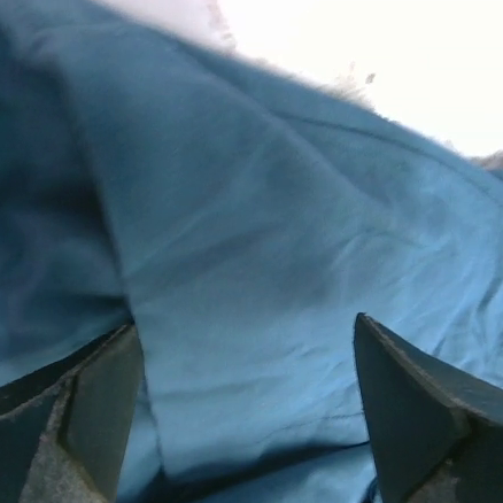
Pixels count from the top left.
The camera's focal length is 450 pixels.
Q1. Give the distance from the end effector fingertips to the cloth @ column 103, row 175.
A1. around 2.6 inches

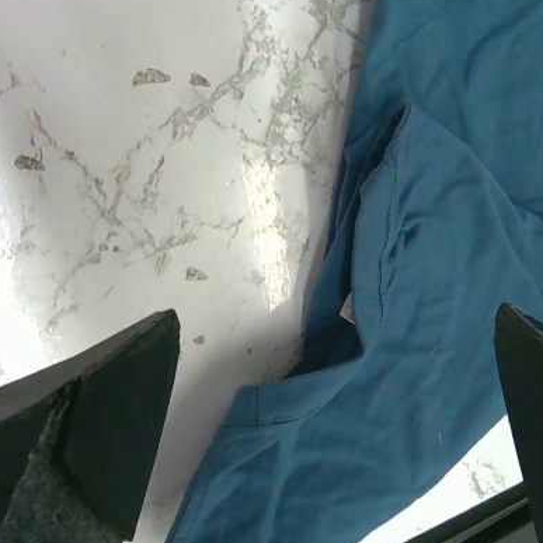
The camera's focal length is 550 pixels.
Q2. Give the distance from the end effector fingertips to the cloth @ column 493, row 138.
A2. around 8.0 inches

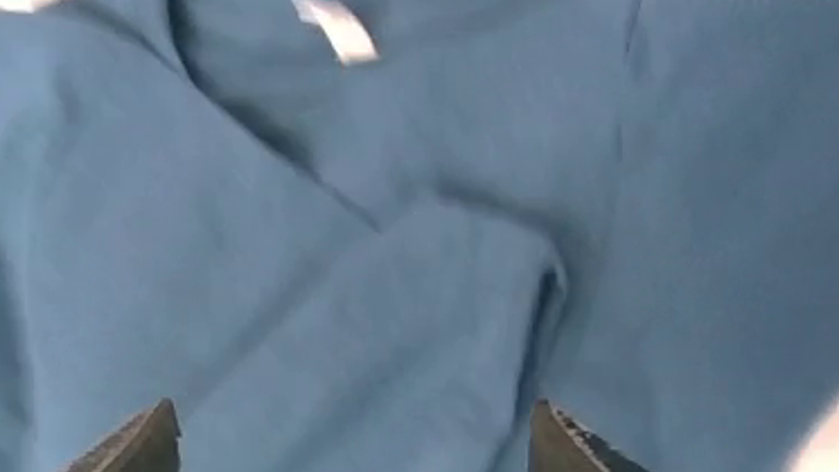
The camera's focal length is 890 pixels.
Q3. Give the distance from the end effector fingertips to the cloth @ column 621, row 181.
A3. around 3.8 inches

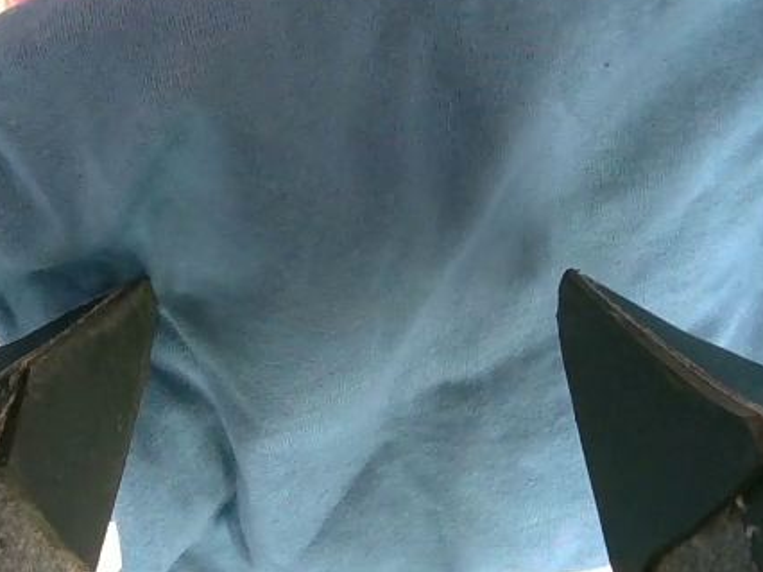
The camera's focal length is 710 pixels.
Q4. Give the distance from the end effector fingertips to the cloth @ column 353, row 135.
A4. around 1.7 inches

